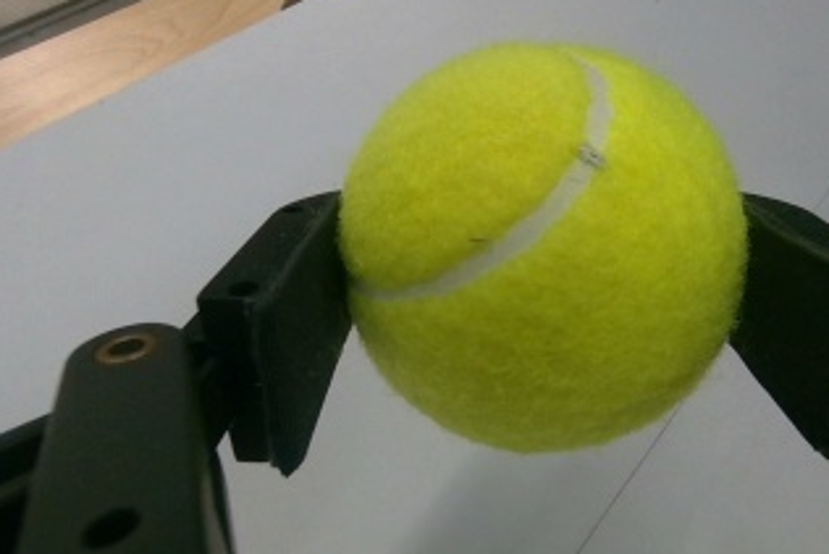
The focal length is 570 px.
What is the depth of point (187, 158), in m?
0.260
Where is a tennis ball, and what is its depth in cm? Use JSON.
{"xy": [541, 219], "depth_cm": 7.7}
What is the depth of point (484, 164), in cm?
8.0
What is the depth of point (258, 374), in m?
0.076
